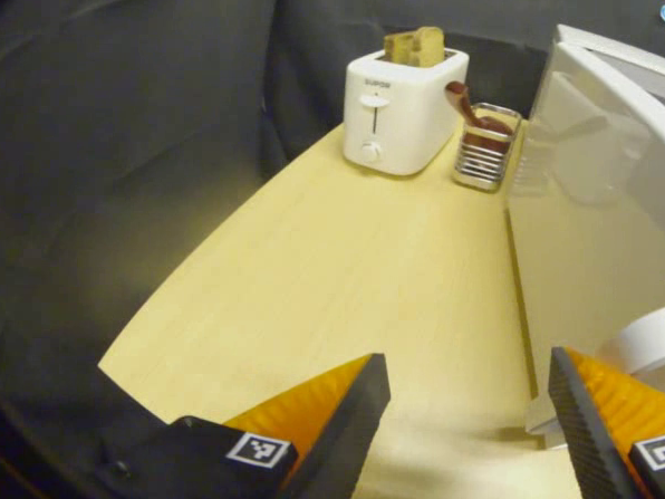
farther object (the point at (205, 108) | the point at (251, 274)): point at (205, 108)
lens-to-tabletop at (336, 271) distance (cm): 40.5
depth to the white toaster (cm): 44.3
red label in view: No.
